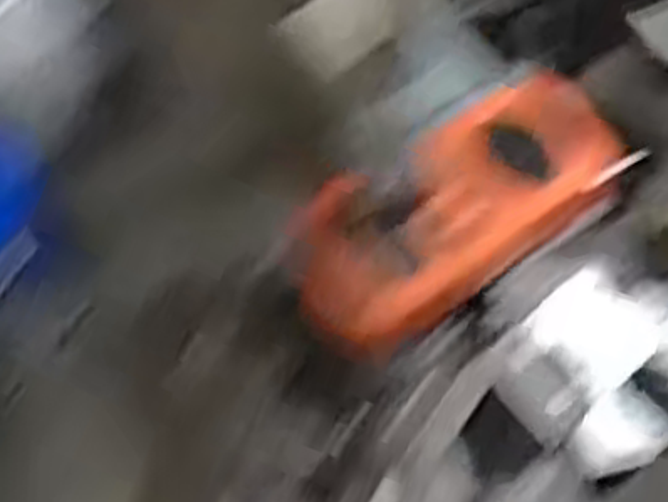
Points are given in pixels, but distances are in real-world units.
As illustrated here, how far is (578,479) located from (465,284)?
91mm

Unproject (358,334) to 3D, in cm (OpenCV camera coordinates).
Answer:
(1.0, 3.4, 49.0)

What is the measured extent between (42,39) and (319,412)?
7.89 inches

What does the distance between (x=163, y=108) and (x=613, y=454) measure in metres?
0.266

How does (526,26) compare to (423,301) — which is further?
(526,26)

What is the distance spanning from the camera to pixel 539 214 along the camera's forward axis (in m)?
0.504

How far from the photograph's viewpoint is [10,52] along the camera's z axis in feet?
1.695

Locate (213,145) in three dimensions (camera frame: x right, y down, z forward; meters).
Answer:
(-0.057, -0.051, 0.579)

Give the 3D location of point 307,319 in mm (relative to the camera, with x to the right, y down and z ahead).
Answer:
(-10, 28, 495)

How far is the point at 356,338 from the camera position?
490mm

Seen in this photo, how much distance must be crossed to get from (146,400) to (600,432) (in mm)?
197

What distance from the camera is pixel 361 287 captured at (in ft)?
1.607

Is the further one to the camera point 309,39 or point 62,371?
point 309,39

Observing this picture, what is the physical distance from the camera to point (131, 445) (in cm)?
52.7

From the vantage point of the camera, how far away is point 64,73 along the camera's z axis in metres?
0.534

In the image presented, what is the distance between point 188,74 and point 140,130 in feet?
0.117

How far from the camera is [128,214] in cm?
57.0

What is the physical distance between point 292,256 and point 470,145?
0.289ft

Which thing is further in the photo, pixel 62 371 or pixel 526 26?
pixel 526 26

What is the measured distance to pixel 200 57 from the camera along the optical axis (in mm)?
586

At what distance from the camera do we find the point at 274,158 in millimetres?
580
